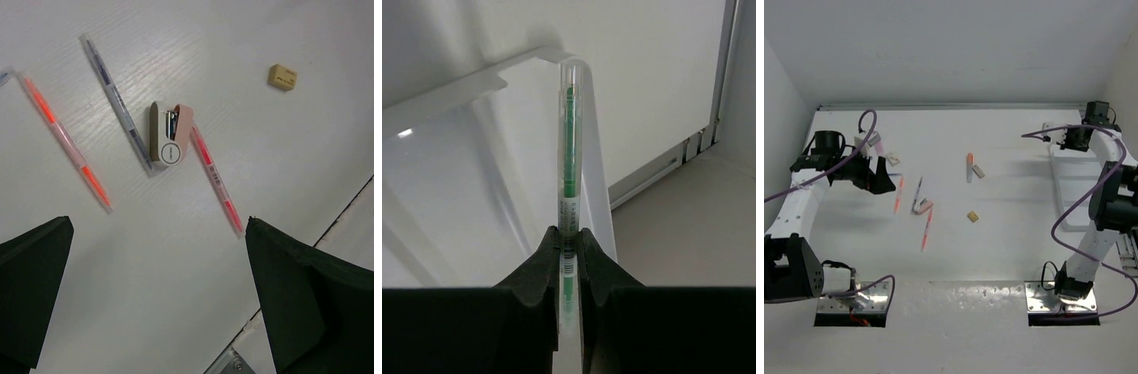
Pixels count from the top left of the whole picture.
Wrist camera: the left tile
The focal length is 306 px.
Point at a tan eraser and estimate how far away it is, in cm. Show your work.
Pixel: (283, 75)
Endpoints: (268, 72), (295, 83)
Apparent size = √((295 − 268)² + (83 − 72)²) = 29 px
Actual size ≈ 3.6 cm
Distance = focal length × actual size ÷ apparent size = 306 × 3.6 ÷ 29 = 38.0 cm
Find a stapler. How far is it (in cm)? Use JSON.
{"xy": [171, 135], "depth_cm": 30.9}
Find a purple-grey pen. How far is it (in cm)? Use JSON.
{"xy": [116, 105], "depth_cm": 30.5}
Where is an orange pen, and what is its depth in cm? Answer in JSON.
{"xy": [66, 143], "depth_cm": 28.6}
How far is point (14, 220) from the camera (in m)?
0.277
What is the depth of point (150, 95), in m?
0.319
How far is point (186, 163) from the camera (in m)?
0.339
